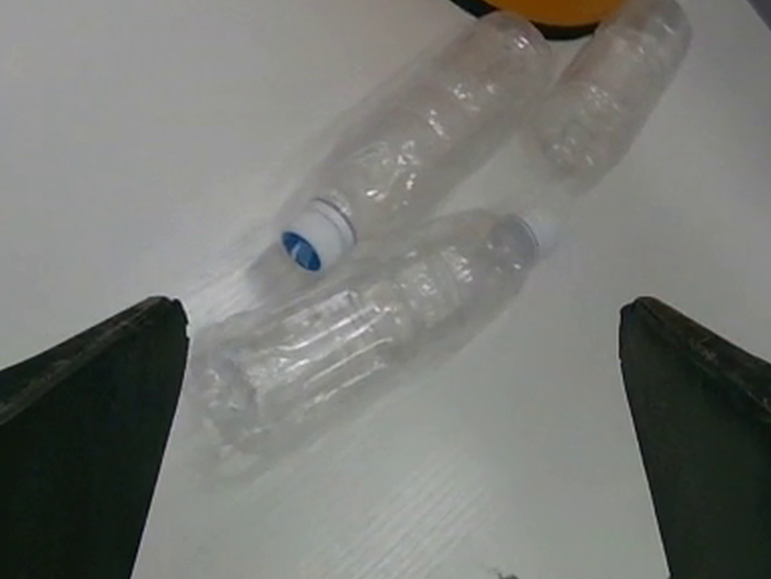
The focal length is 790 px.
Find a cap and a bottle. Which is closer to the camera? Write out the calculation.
Cap: pixel (317, 237), depth ≈ 37.7 cm
Bottle: pixel (429, 135), depth ≈ 48.3 cm
Compare the depths: 37.7 < 48.3
Answer: cap
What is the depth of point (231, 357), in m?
0.375
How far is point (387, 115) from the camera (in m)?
0.474
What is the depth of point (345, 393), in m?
0.395
